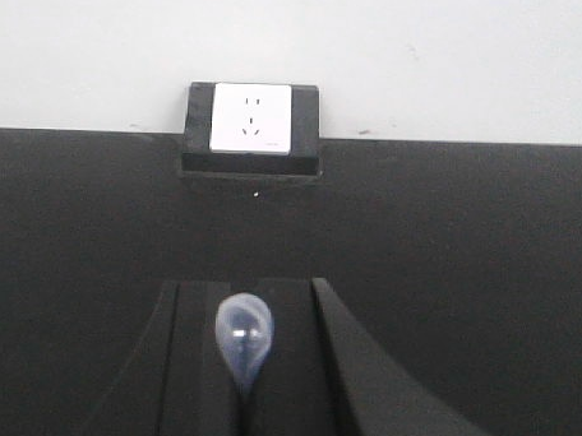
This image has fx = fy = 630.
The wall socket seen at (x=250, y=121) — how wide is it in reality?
about 8.8cm
